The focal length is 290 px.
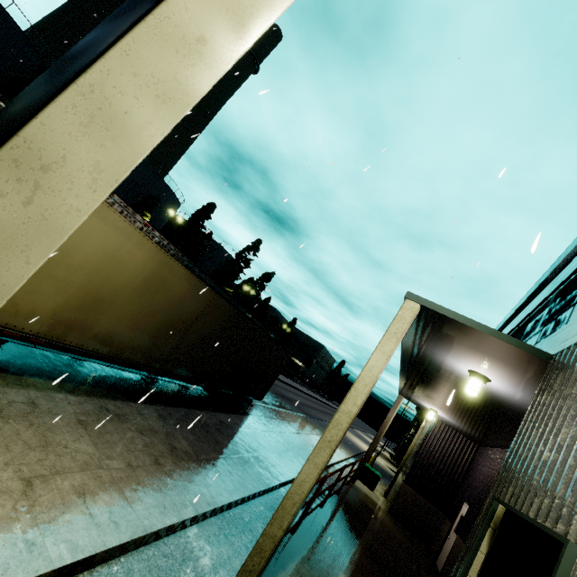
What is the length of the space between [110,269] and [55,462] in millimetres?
3134

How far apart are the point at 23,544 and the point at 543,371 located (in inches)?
261

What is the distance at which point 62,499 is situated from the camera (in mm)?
3709

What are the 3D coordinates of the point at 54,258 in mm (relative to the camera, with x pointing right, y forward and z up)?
(-3763, 4641, 486)

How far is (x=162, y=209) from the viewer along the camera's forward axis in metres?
44.6

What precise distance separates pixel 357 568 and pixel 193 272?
798cm

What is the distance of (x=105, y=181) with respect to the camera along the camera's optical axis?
64 centimetres

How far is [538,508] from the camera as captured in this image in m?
2.33

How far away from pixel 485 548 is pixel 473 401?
219 inches

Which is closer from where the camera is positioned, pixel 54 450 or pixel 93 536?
pixel 93 536

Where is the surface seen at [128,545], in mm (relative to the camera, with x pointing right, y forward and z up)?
(-2132, 3844, -3429)

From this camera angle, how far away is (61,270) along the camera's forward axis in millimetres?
4801

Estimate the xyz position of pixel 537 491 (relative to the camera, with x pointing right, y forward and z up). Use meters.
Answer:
(2.13, 2.46, -1.74)

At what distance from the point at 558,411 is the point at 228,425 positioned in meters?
9.81

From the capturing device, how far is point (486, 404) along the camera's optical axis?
7.13m

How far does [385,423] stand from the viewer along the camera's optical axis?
14695mm

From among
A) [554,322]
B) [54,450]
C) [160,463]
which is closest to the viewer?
[54,450]

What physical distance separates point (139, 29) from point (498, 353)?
5513mm

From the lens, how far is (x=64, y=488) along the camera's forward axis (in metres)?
3.88

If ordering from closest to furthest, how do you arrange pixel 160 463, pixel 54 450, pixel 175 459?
pixel 54 450 → pixel 160 463 → pixel 175 459

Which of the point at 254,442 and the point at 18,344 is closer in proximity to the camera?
the point at 18,344

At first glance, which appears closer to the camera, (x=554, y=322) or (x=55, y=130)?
(x=55, y=130)

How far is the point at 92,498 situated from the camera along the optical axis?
4020mm
